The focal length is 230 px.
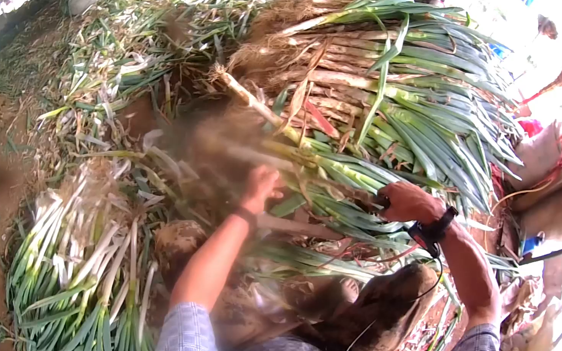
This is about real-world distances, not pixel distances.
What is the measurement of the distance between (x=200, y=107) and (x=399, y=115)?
32.93 inches

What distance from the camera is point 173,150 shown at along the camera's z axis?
92.1 cm

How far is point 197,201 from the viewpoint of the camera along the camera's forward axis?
0.852 metres

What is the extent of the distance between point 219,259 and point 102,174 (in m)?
0.749

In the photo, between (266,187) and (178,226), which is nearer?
(178,226)

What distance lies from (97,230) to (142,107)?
0.642 metres

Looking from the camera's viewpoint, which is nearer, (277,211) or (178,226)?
(178,226)

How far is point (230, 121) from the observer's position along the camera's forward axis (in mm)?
653

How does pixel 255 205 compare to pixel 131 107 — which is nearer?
pixel 255 205

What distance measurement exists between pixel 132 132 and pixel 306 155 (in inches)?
33.58

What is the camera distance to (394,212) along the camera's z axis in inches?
15.84

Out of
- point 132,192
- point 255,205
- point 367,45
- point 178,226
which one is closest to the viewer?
point 178,226

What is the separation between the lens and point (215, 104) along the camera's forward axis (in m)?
1.065

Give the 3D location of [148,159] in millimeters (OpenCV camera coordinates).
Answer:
(-575, -65, 902)

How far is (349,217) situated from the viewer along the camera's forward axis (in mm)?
581

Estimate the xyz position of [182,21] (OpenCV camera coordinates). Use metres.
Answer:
(-0.578, -0.925, 1.090)

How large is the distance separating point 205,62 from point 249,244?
0.972 meters

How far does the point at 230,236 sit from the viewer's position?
16.32 inches

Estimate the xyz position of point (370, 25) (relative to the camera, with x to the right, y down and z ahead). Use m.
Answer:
(0.285, -0.459, 0.580)

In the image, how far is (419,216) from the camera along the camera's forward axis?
35.3 cm

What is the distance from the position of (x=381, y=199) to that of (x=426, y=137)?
0.822 feet

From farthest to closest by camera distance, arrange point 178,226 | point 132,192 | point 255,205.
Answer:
point 132,192
point 255,205
point 178,226

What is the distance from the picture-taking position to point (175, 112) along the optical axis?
3.240 feet
